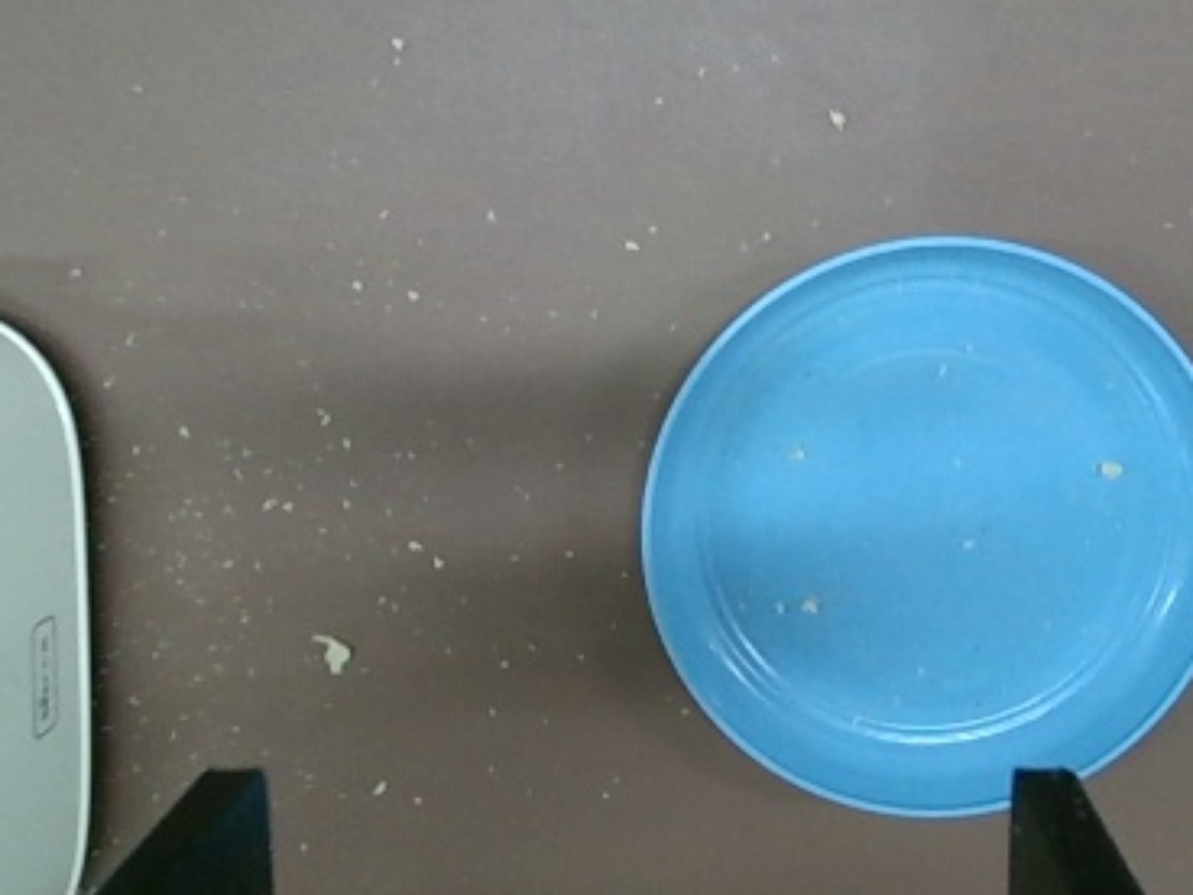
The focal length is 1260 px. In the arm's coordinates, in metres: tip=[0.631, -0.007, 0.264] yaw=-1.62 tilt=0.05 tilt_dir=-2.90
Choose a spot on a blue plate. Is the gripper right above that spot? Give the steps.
Blue plate: pixel (941, 507)
Where the gripper would land: (683, 409)
Error right in the picture ≈ 0.088 m
Error up in the picture ≈ -0.040 m
Picture right, in the arm's axes = (cos(yaw), sin(yaw)) = (cos(-1.62), sin(-1.62)) = (-0.049, -0.999)
Picture up, in the arm's axes = (-sin(yaw), cos(yaw)) = (0.999, -0.049)
Move = error right × picture right + error up × picture up = 0.088 × (-0.049, -0.999) + (-0.040) × (0.999, -0.049) = (-0.044, -0.086) m
New position = tip + move = (0.631, -0.007) + (-0.044, -0.086) = (0.587, -0.093) m
Length of the move = √((-0.044)² + (-0.086)²) = 0.097 m
Lined up (within 0.02 m)? 0.097 ≥ 0.02, so no
